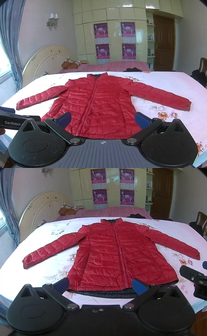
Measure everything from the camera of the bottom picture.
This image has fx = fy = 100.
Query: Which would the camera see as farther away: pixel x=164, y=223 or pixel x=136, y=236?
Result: Pixel x=164, y=223.
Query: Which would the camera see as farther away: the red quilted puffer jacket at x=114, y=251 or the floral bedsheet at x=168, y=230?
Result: The floral bedsheet.
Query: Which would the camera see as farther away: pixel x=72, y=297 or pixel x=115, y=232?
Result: Pixel x=115, y=232.
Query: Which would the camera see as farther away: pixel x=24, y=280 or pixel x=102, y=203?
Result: Pixel x=102, y=203.
